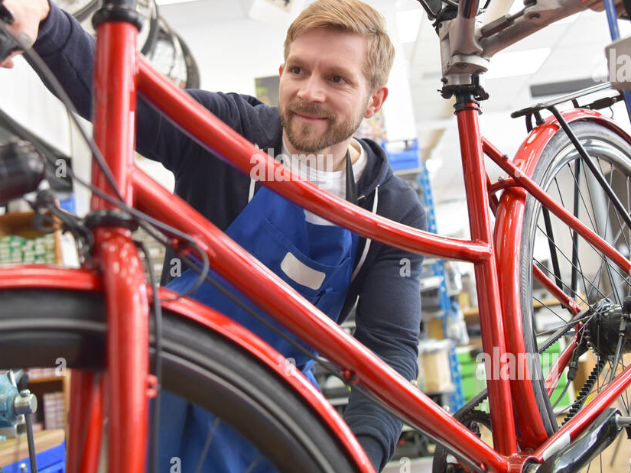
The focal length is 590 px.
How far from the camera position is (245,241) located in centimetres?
91

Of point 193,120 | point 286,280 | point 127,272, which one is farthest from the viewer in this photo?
point 286,280

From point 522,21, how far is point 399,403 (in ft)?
2.05

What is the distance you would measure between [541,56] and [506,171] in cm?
565

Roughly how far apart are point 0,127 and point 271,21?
64.9 inches

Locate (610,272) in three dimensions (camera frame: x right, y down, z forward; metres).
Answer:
(0.63, 0.08, 1.29)

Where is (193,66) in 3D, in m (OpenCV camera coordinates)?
(-0.77, -1.07, 3.65)

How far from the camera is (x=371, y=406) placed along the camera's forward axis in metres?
0.92

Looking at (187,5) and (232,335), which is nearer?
(232,335)

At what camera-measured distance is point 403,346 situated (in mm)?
998

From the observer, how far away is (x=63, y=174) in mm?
503

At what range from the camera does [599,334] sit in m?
1.17

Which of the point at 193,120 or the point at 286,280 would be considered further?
the point at 286,280

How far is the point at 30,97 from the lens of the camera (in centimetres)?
352

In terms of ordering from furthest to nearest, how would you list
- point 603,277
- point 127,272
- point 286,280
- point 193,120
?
1. point 603,277
2. point 286,280
3. point 193,120
4. point 127,272

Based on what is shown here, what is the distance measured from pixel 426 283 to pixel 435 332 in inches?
18.3

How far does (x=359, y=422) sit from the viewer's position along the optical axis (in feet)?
2.90

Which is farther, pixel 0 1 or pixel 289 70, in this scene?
pixel 289 70

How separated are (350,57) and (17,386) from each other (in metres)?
0.76

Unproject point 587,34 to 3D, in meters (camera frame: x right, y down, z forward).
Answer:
(2.55, -1.90, 5.56)

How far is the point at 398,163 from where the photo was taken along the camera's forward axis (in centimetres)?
378

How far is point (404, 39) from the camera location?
205 inches

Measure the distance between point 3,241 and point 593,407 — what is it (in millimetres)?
3391
